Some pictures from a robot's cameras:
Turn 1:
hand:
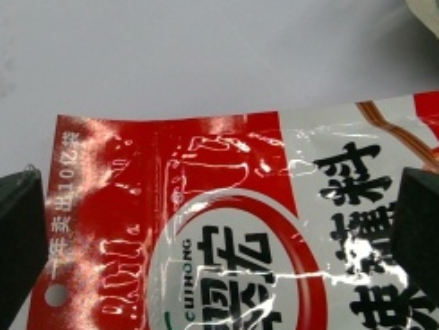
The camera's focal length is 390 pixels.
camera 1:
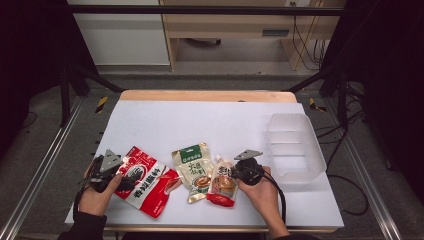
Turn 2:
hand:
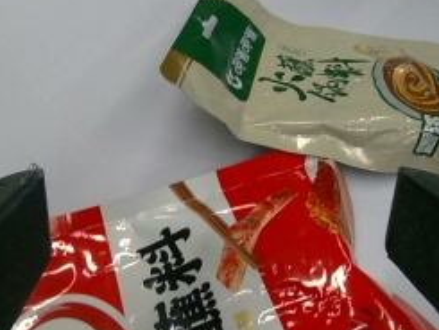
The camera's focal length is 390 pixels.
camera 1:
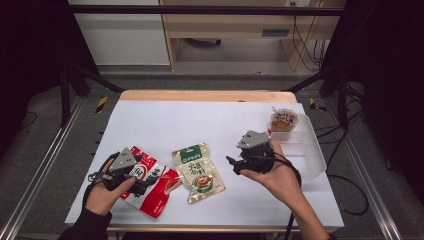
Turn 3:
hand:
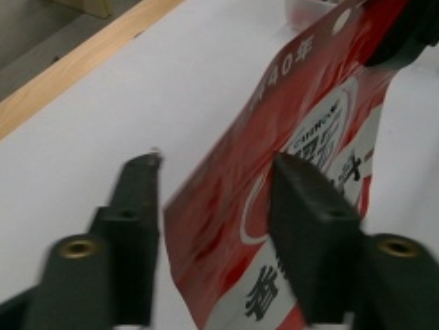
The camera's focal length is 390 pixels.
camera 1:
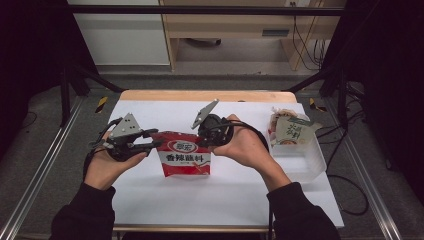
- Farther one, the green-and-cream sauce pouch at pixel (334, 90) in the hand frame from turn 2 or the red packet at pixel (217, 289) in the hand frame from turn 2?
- The green-and-cream sauce pouch.
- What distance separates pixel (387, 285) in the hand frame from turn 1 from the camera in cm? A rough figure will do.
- Around 14 cm.
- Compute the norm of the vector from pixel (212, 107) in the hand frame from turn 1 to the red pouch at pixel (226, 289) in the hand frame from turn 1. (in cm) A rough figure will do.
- approx 10 cm
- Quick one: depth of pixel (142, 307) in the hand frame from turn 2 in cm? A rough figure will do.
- I'd say 16 cm.
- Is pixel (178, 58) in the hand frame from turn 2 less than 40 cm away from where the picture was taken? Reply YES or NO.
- YES.
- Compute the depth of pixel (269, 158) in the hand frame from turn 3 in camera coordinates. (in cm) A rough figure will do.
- The camera is 15 cm from pixel (269, 158) in the hand frame from turn 3.
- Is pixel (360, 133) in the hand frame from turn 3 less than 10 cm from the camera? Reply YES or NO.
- NO.
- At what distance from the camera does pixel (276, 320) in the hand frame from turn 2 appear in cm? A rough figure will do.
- Roughly 15 cm.
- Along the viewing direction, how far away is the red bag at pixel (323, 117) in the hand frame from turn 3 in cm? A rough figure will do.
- Its depth is about 16 cm.
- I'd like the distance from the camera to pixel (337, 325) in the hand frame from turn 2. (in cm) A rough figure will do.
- Maybe 15 cm.
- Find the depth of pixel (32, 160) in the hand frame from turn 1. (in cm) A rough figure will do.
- Depth: 19 cm.
